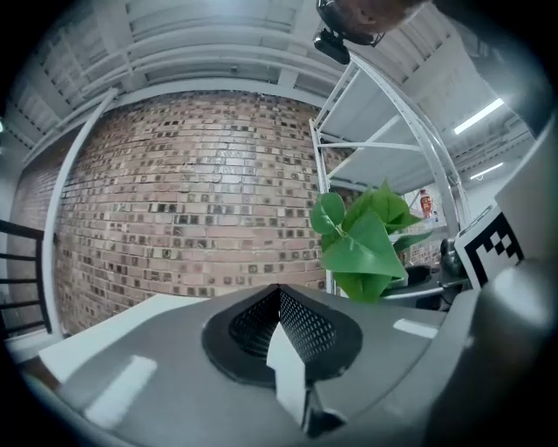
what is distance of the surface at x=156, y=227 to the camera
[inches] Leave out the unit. 21.1
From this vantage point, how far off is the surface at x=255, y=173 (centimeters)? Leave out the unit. 73.3
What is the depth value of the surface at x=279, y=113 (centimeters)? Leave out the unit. 89.5
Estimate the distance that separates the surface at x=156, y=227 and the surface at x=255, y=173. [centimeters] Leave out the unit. 61.8
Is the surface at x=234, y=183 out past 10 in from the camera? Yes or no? Yes
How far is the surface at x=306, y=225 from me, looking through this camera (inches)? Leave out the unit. 29.2
